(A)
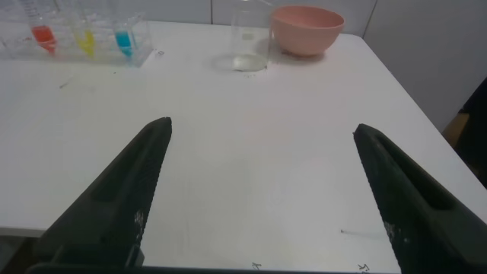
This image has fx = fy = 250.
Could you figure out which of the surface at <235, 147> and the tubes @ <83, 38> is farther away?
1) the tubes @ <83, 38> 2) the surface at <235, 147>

1)

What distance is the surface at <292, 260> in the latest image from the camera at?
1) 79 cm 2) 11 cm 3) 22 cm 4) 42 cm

3)

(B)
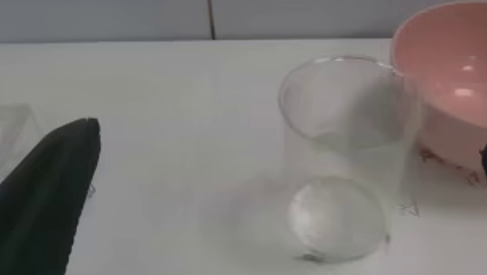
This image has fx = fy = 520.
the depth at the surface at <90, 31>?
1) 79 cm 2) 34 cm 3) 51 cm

3)

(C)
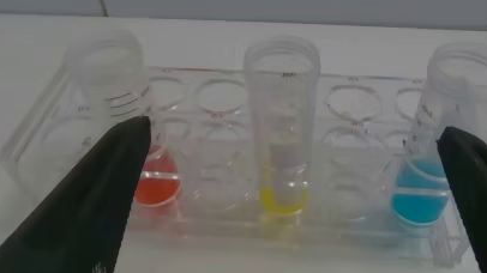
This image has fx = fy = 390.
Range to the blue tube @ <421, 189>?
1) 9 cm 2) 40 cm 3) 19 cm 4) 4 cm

3)

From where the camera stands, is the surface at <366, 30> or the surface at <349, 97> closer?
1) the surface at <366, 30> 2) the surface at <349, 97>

2)

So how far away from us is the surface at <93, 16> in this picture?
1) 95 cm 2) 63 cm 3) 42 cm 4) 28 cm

3)

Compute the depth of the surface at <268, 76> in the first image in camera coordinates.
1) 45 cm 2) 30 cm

1)

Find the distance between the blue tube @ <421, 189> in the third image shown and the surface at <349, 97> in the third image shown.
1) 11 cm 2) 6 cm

1)

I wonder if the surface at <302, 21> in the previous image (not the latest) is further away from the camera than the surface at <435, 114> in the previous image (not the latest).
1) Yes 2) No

1)

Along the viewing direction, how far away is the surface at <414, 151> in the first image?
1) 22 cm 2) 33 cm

2)

